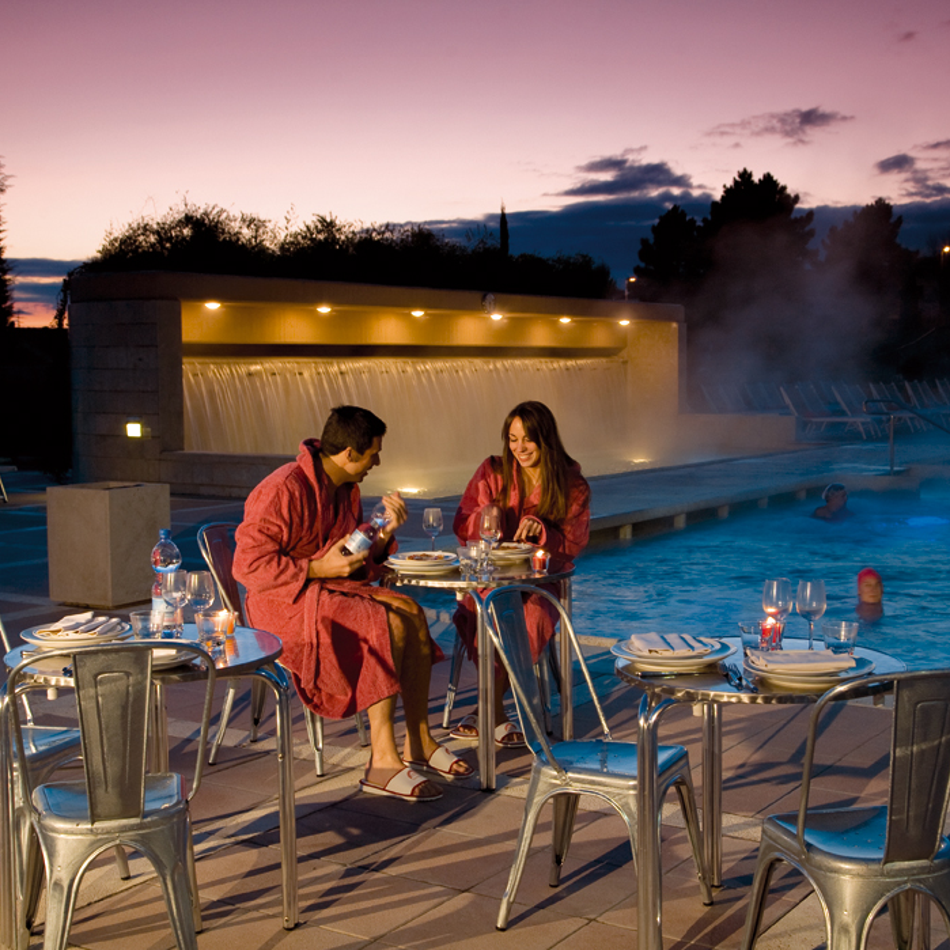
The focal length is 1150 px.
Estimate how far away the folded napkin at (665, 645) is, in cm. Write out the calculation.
Edge pixels: (627, 641), (717, 647)
True span ≈ 23.1 cm
Span in pixels = √((717 - 627)² + (647 - 641)²) = 90 px
Distance = focal length · true span / span in pixels = 1150 · 23.1 / 90 = 295.2 cm
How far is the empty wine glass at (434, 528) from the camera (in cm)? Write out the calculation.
Edge pixels: (432, 506), (432, 550)
True span ≈ 18.3 cm
Span in pixels = 550 - 506 = 44 px
Distance = focal length · true span / span in pixels = 1150 · 18.3 / 44 = 478.3 cm
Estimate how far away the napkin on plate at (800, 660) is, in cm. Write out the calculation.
Edge pixels: (748, 661), (855, 662)
True span ≈ 26.0 cm
Span in pixels = √((855 - 748)² + (662 - 661)²) = 107 px
Distance = focal length · true span / span in pixels = 1150 · 26.0 / 107 = 279.4 cm
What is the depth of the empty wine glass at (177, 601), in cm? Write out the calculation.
Edge pixels: (177, 569), (176, 637)
True span ≈ 19.3 cm
Span in pixels = √((177 - 176)² + (637 - 569)²) = 68 px
Distance = focal length · true span / span in pixels = 1150 · 19.3 / 68 = 326.4 cm
